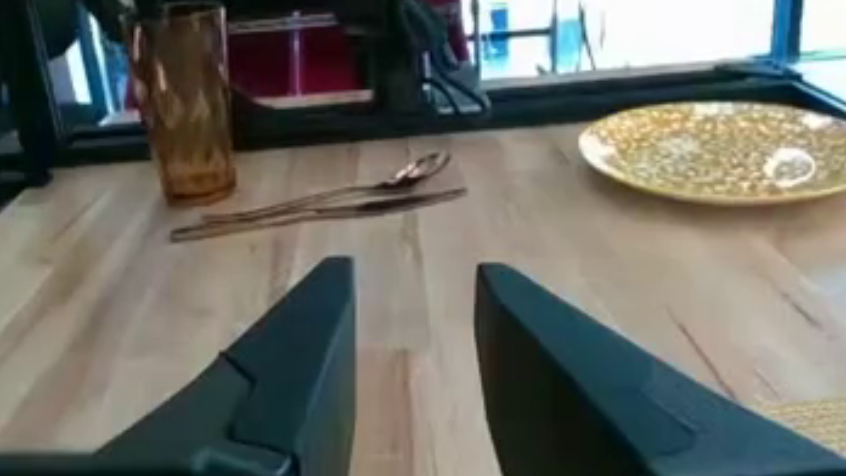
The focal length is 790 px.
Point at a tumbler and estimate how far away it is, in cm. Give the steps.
Position in the image: (185, 105)
Edges: (142, 107), (229, 101)
Apparent size = sqrt((229 - 142)^2 + (107 - 101)^2) = 87 px
True size ≈ 7.0 cm
Distance from the camera = focal length * true size / apparent size = 790 * 7.0 / 87 = 63.6 cm
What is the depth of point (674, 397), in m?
0.068
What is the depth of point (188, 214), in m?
0.642
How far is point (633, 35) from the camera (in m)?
3.054
